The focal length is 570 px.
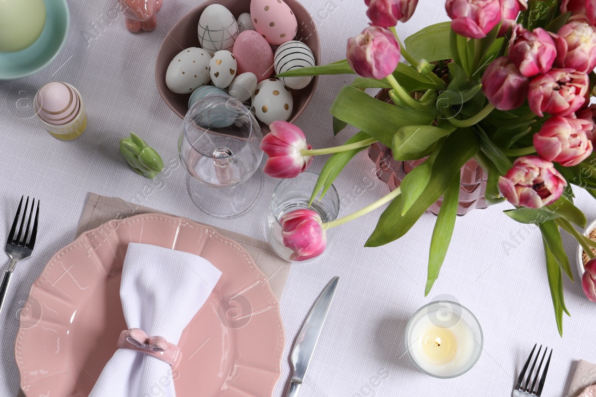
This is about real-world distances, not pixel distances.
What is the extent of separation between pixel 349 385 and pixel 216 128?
0.40m

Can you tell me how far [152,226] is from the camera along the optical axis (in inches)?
32.1

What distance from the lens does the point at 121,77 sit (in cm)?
87

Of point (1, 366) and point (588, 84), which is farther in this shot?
point (1, 366)

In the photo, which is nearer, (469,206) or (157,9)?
(469,206)

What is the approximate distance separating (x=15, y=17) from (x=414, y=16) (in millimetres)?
573

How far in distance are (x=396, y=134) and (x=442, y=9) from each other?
0.46 m

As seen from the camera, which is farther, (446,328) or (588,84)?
(446,328)

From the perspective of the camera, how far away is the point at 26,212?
0.83 meters

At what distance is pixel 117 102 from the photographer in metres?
0.86

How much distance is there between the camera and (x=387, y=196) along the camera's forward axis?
57cm

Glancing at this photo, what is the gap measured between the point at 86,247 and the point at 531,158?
2.00 feet

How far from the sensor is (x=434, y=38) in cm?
60

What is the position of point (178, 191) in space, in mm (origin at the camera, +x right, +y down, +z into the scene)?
(-173, -10, 842)

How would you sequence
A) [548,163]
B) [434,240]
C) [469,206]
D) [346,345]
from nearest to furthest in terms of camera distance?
[548,163] < [434,240] < [469,206] < [346,345]

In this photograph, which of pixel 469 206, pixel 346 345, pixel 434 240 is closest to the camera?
pixel 434 240

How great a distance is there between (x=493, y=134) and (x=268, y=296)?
395mm

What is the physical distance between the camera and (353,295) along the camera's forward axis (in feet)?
2.68

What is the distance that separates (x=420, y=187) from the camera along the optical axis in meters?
0.54

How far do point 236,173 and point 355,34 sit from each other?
0.96 feet

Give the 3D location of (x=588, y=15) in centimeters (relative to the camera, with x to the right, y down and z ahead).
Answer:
(22, -14, 42)

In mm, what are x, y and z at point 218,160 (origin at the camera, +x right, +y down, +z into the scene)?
(-105, -51, 769)

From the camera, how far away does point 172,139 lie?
854mm
